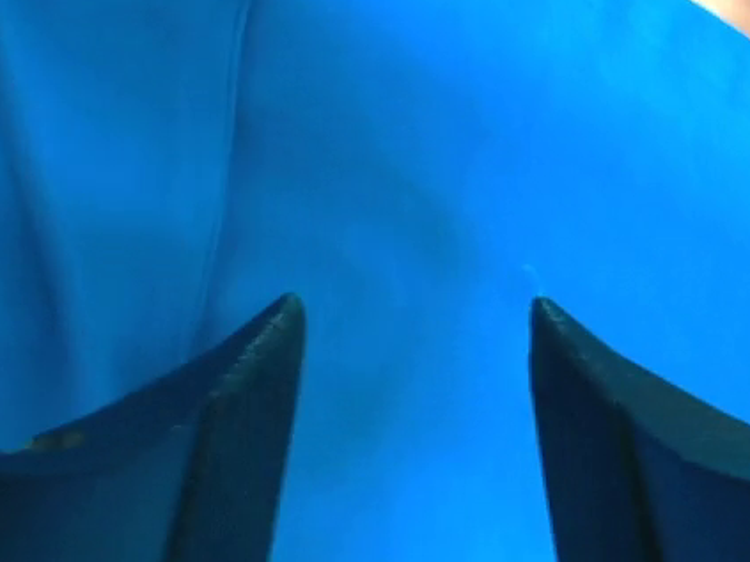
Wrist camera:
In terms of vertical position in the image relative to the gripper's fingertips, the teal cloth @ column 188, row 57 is further up.
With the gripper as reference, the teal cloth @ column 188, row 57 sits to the left.
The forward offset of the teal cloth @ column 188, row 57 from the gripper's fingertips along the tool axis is 49 millimetres.
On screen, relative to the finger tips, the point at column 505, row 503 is lower.
